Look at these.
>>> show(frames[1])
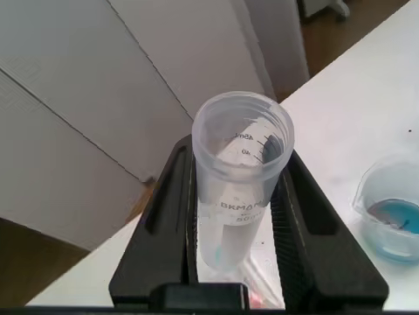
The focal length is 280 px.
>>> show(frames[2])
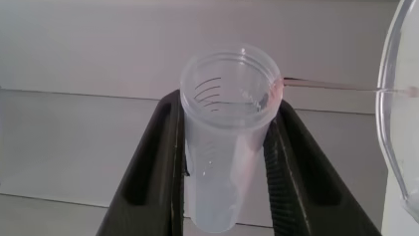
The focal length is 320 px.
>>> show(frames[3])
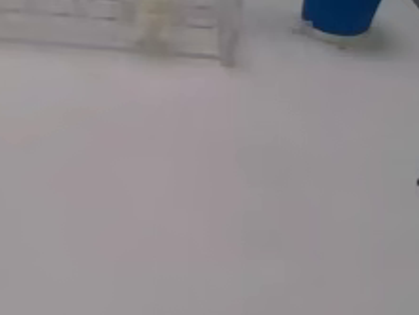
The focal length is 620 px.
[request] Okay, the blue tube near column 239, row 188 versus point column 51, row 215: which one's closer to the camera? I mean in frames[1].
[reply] blue tube near column 239, row 188
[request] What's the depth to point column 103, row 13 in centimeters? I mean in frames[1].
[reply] 90.8
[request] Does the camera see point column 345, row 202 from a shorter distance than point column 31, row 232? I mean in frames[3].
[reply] No.
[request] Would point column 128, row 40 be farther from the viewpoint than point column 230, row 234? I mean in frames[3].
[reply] Yes.
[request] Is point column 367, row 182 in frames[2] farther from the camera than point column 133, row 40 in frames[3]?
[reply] Yes.
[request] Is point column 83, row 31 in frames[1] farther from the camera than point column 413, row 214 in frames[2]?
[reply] Yes.
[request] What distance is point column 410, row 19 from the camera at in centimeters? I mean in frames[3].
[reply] 59.8
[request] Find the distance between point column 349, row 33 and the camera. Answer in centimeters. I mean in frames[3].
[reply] 53.8
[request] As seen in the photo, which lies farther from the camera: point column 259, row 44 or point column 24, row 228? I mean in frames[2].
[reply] point column 24, row 228
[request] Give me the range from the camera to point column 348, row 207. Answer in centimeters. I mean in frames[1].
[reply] 36.5
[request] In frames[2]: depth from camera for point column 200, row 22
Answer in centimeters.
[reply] 83.8
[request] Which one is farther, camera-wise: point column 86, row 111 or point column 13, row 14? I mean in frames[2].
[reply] point column 86, row 111
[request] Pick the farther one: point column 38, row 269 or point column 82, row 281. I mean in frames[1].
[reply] point column 38, row 269
